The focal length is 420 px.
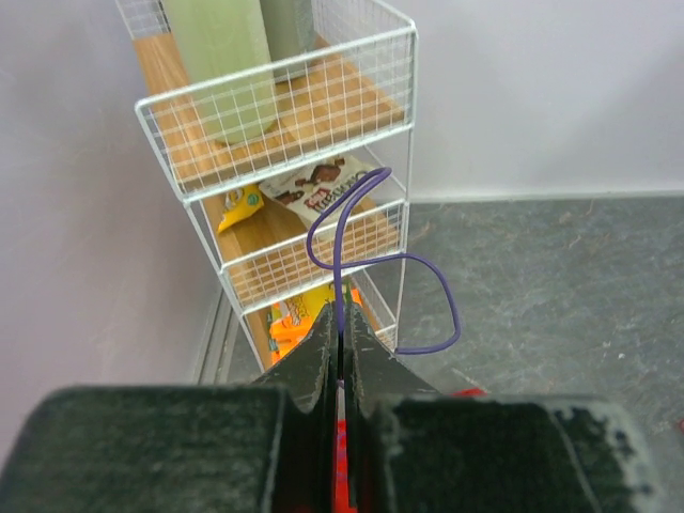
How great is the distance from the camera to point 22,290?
1.201ft

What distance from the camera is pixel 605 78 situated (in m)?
0.69

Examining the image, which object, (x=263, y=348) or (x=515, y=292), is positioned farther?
(x=515, y=292)

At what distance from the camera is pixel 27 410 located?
36.8cm

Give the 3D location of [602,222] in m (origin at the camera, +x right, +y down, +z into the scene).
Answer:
(0.487, -0.067, 0.798)

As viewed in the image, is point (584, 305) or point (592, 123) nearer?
point (584, 305)

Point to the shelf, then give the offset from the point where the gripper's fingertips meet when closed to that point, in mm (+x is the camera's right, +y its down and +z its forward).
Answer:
(290, 139), offset (-44, -112, 179)

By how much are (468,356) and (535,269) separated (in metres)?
0.22

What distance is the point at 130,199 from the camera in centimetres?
53.4

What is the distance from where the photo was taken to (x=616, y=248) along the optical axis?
757 mm

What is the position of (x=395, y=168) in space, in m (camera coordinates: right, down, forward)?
(0.094, -0.178, 0.836)

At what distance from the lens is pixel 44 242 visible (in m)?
0.39

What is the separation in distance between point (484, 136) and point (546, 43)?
0.583 feet

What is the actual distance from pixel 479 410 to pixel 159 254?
2.085 feet

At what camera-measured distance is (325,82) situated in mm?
381

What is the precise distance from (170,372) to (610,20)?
84.7cm

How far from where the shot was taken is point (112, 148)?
0.50 meters
